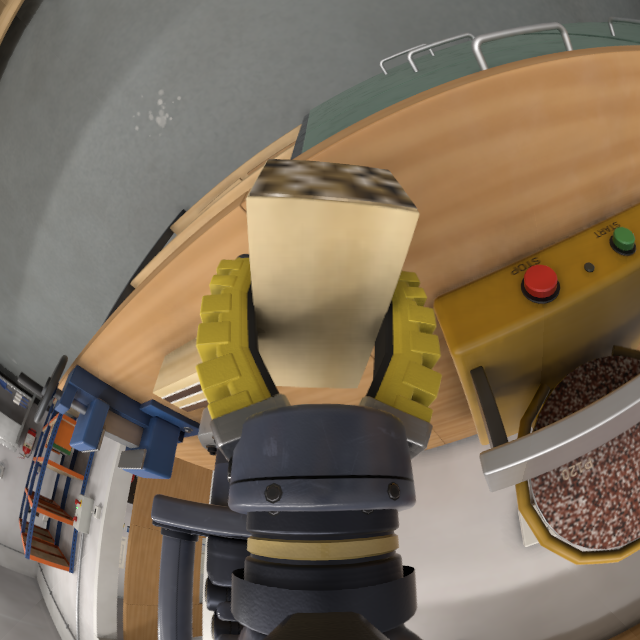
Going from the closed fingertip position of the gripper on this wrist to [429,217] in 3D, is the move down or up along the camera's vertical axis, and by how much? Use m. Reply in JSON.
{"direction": "up", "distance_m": 0.061}

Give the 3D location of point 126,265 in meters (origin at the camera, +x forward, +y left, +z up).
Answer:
(1.196, 0.981, 0.276)

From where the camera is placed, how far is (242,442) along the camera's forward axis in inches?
2.48

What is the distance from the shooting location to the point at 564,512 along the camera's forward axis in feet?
0.475

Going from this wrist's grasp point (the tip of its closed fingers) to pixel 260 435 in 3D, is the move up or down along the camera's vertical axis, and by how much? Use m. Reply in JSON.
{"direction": "down", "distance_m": 0.036}

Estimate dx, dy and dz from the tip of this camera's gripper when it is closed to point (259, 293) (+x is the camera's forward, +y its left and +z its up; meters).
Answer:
(-0.024, 0.021, -0.001)

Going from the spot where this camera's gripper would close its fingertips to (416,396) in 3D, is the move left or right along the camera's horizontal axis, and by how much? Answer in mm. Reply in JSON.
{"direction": "right", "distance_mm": 31}

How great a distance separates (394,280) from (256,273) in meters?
0.046

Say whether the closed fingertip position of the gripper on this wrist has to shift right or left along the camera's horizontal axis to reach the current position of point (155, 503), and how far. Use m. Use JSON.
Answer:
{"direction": "left", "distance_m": 0.205}

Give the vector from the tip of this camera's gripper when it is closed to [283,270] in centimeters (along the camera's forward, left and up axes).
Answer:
(-3.1, 1.1, 0.6)

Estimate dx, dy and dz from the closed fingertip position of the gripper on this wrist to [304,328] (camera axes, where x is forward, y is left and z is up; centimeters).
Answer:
(-1.0, 0.6, -1.4)

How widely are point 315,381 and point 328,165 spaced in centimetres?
10.0

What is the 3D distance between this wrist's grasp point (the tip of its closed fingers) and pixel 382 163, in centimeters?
9.9

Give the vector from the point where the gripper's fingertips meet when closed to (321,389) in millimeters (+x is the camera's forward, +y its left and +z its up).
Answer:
(227, -2, -97)

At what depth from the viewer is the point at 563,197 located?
0.155 meters

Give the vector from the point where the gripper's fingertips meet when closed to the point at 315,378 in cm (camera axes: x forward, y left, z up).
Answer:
(1.7, 0.2, -3.9)

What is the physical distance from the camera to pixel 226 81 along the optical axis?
669 mm

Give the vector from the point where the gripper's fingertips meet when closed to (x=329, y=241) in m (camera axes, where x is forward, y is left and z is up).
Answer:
(-0.039, -0.003, 0.013)

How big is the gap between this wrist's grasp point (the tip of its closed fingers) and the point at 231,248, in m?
0.108

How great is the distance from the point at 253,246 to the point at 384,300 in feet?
0.163
